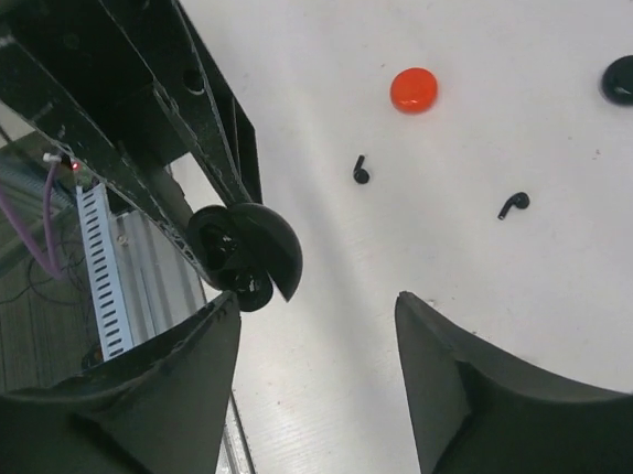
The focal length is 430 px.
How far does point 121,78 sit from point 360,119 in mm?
325

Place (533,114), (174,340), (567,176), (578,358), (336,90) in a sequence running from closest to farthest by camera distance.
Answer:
(174,340), (578,358), (567,176), (533,114), (336,90)

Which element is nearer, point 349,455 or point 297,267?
point 297,267

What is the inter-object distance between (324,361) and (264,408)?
0.07 meters

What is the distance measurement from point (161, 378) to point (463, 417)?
0.06m

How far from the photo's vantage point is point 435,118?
44.9cm

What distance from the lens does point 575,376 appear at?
34.9 centimetres

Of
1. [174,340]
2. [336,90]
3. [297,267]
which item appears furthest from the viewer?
[336,90]

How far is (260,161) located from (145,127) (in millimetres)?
287

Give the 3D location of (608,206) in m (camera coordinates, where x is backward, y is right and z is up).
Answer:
(-0.383, 0.264, 0.027)

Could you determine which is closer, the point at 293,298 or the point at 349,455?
the point at 349,455

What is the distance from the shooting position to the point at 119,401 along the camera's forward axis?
0.06 meters

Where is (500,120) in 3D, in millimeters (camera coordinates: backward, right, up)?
(-431, 185, 117)

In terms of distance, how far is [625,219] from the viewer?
376mm

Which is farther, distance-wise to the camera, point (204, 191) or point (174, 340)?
point (204, 191)

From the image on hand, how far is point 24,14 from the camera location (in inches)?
5.71

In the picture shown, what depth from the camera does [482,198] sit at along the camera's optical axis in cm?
41.2

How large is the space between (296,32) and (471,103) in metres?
0.23

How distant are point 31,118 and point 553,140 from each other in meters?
0.42

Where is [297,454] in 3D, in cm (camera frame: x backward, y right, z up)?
(-38.3, -1.8, -19.8)

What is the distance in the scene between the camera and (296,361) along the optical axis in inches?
16.10

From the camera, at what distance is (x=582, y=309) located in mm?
363

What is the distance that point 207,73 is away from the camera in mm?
186
